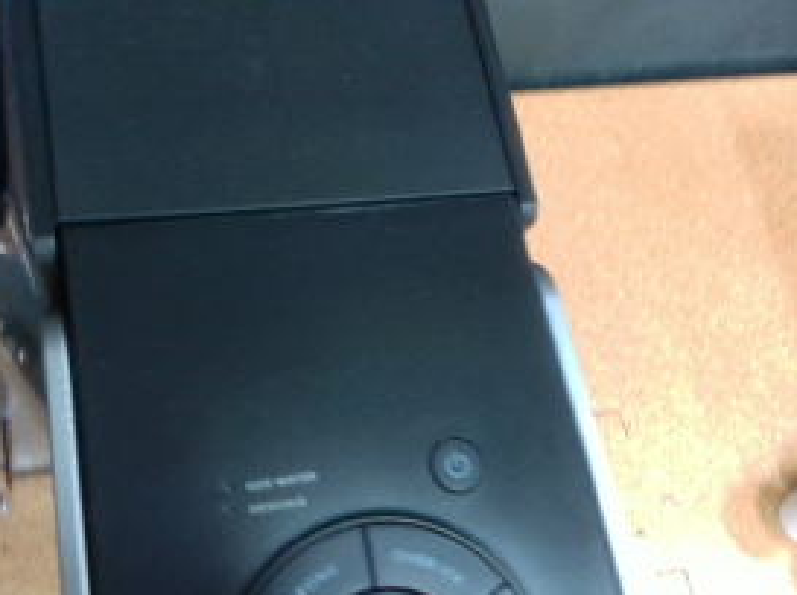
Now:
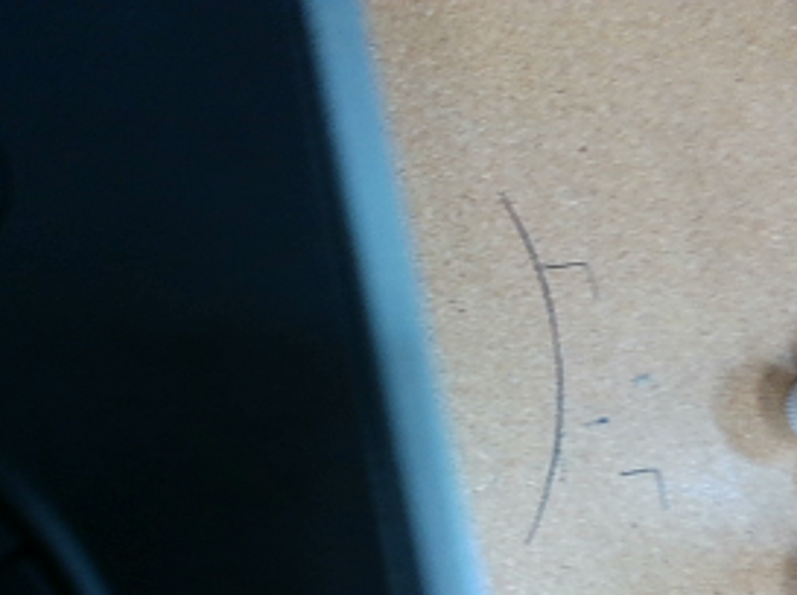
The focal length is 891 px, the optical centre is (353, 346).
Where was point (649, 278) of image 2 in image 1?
[666, 420]
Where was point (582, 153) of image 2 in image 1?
[608, 327]
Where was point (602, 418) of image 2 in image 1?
[640, 530]
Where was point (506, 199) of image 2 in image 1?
hidden
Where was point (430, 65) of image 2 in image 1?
hidden
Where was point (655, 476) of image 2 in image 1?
[683, 574]
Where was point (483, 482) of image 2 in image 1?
hidden
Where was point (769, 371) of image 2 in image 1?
[764, 488]
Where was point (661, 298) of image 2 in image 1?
[676, 435]
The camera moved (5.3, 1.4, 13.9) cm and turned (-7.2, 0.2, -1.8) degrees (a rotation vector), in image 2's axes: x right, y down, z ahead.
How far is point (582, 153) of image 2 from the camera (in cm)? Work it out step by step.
Same point in image 1: (608, 327)
Lens distortion: small
With the camera's turn undone = (608, 327) rotated by (7.2, -0.2, 1.8) degrees = (609, 222)
Shift in y = 222 - 153 = 69 px
Pixels from centre = 222 - 346 = -124 px
Depth = (focal length * move down - pixels from centre * move ahead) / shift = (891 * 1.4 - (-124) * 13.9) / 69 = (1247.4 - (-1723.6)) / 69 = 2971 / 69 = 43.1 cm
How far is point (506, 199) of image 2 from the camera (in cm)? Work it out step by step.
Same point in image 1: hidden, so can't triangulate
Depth by eye ~ 41.8 cm
